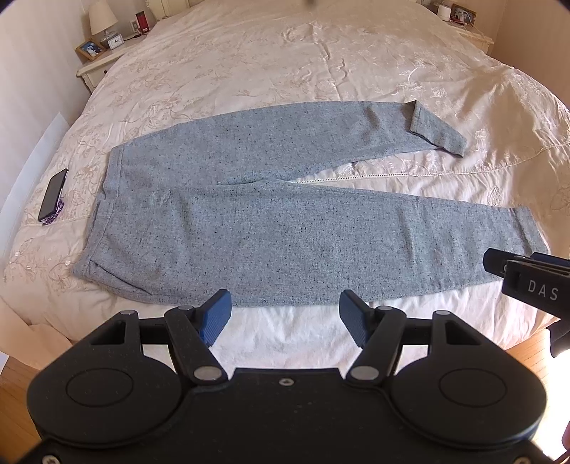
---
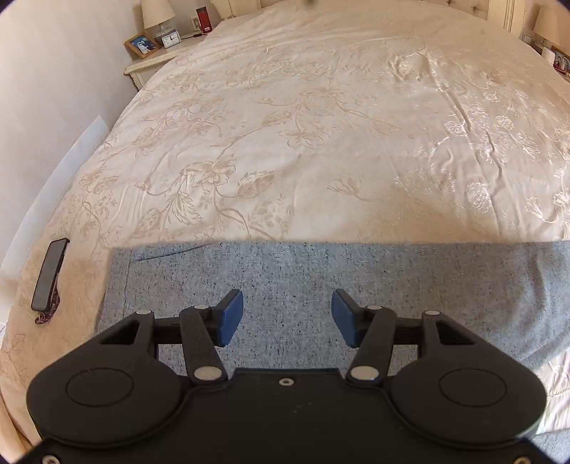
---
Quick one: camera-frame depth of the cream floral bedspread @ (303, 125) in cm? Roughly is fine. 44 cm
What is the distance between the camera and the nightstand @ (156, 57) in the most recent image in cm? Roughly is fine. 111 cm
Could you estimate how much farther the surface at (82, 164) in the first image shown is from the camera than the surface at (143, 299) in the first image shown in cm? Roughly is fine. 17 cm
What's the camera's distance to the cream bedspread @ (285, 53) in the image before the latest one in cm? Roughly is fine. 71 cm
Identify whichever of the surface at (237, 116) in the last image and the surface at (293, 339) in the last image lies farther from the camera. the surface at (237, 116) in the last image
